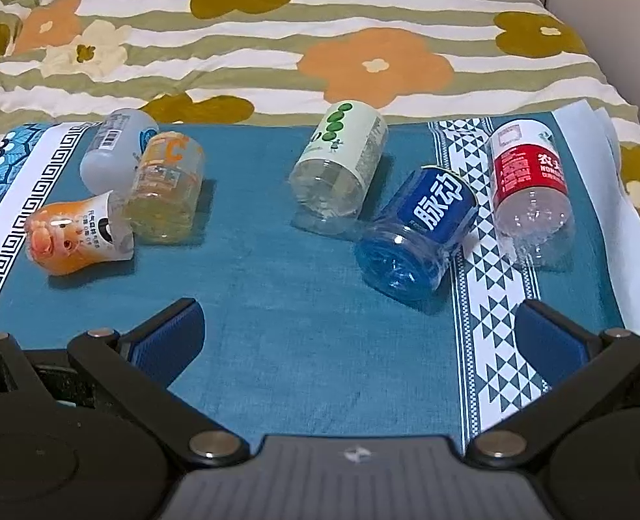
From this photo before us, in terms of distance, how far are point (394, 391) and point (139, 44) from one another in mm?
995

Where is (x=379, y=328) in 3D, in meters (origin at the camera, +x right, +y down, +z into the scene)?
(0.042, 0.049, 0.343)

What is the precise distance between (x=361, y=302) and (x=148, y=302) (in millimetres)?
164

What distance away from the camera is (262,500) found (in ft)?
0.17

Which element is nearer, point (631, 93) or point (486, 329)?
point (486, 329)

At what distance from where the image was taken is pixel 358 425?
301mm

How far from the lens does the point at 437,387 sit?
0.31m

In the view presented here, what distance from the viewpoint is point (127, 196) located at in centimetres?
36.7

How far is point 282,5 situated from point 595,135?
2.692 ft

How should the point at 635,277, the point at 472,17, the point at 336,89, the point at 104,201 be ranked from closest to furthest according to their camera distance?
the point at 635,277, the point at 104,201, the point at 336,89, the point at 472,17

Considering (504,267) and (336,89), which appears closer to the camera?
(504,267)

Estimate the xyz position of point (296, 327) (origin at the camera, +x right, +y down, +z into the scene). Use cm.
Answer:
(-1.7, 4.9, 34.7)

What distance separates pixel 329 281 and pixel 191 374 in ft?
0.41

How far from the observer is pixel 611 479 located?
1.87 inches

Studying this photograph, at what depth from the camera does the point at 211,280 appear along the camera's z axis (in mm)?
374

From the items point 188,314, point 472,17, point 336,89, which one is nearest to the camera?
point 188,314

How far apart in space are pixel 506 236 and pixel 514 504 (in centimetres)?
33.4

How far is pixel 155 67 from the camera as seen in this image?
0.92m

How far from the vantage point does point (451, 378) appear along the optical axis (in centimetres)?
31.4

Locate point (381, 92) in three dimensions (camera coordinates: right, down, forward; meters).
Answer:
(0.104, -0.287, 0.795)

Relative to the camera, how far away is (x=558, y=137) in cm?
44.7

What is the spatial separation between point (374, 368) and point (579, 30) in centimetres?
114.8

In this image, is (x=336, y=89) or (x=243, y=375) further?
(x=336, y=89)
